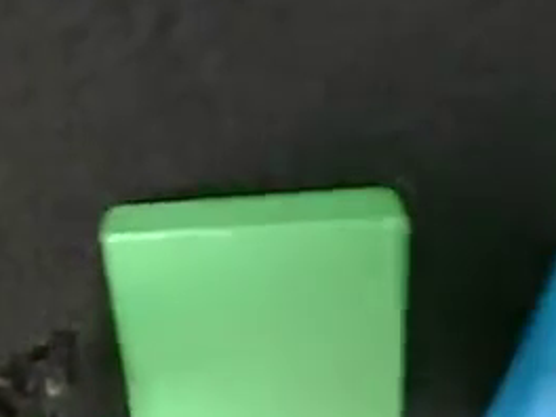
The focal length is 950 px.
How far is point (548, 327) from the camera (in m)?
0.122
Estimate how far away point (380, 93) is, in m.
0.114
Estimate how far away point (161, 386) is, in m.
0.124
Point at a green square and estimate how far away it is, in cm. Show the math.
Position in the image: (260, 306)
Endpoints: (116, 326), (403, 319)
Size in the image = sqrt((403 - 116)^2 + (326 - 319)^2) = 287 px
Real size: about 3.6 cm
Distance = focal length * real size / size in the image = 950 * 3.6 / 287 = 11.9 cm
